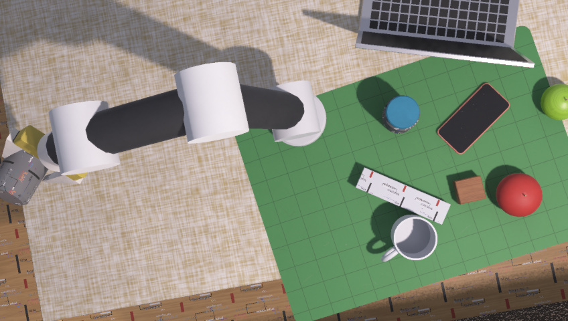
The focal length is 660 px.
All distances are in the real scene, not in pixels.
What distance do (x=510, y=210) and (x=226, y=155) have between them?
564 millimetres

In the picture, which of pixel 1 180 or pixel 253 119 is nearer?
pixel 253 119

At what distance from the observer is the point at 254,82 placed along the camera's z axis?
1355 millimetres

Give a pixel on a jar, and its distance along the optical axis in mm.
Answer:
(20, 177), 1140 mm

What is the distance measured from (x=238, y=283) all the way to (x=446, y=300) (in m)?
1.04

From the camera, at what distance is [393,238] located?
124.3 cm

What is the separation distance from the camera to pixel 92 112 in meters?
0.94

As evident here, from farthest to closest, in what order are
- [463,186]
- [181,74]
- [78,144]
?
[463,186] → [78,144] → [181,74]

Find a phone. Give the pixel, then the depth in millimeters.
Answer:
[473, 118], 1303 millimeters

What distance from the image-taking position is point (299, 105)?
113.4 centimetres

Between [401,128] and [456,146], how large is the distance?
155 mm

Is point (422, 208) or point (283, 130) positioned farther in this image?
point (422, 208)

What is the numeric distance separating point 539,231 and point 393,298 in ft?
3.10

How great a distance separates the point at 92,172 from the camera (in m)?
1.38

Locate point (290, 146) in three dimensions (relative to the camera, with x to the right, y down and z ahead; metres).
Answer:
(0.013, -0.028, 1.344)

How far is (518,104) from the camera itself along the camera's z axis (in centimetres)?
130.3

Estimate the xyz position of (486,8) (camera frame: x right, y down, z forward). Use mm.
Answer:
(397, -299, 1301)

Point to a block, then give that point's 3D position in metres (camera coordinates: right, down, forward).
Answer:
(469,189), at (0.356, 0.056, 1.274)

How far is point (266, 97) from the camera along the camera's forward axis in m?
1.00

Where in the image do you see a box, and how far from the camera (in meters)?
[402,196], 1.286 meters

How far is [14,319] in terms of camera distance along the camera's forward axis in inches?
90.45
